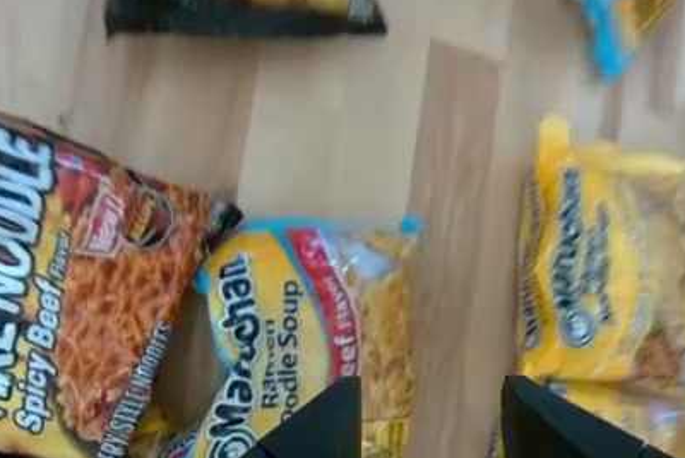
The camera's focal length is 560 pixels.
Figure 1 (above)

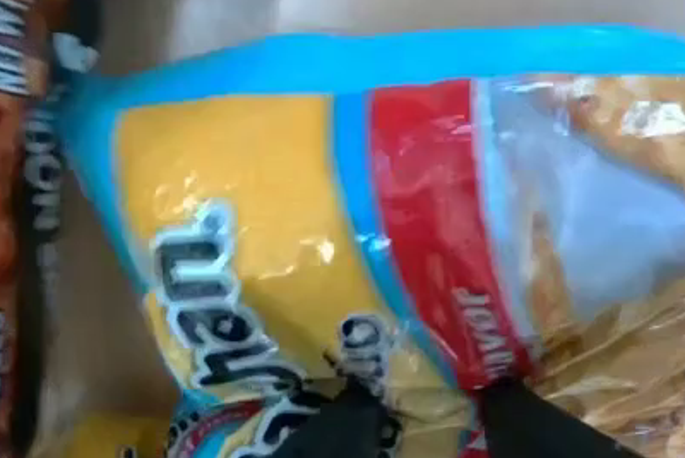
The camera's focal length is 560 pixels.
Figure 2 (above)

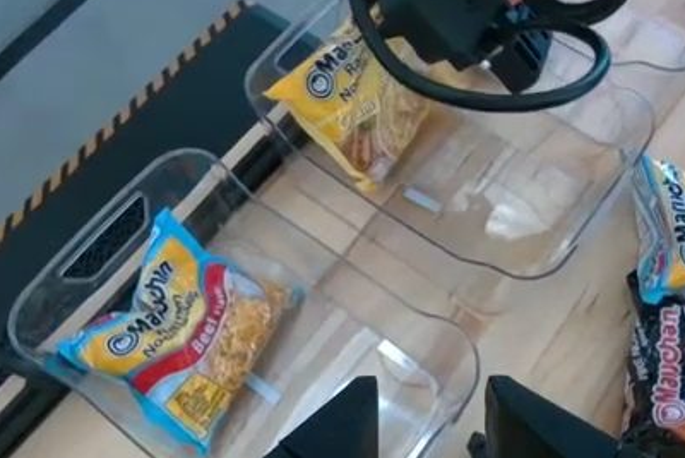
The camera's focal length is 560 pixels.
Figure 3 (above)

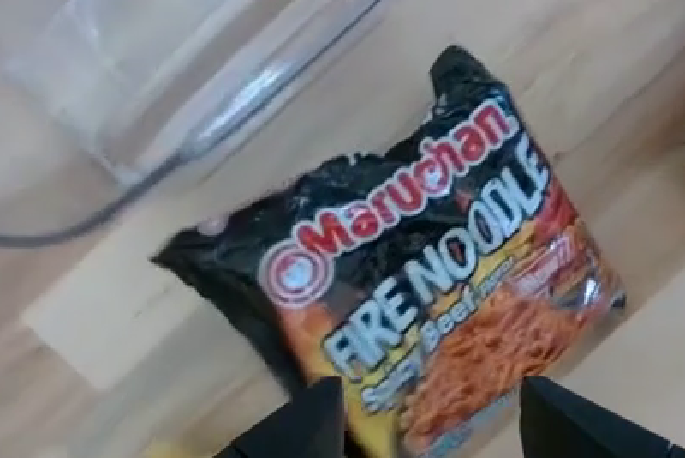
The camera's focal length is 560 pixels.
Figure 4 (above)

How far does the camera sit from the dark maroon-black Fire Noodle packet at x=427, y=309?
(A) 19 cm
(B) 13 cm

(A) 19 cm

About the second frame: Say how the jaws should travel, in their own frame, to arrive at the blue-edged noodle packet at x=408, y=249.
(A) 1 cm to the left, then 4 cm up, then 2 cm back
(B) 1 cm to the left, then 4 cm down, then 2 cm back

(A) 1 cm to the left, then 4 cm up, then 2 cm back

